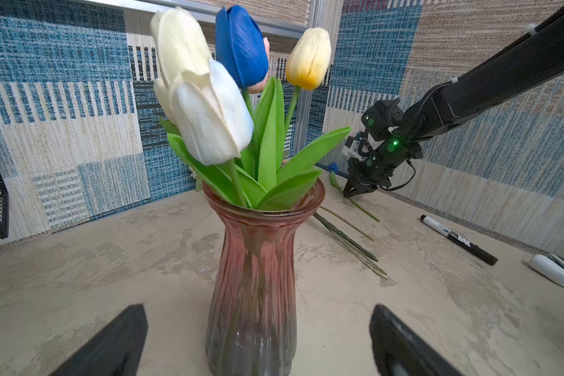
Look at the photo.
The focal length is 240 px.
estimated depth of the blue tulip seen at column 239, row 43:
13.2cm
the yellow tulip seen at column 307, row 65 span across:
3.1cm
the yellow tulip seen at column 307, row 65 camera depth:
18.7cm
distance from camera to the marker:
51.2cm
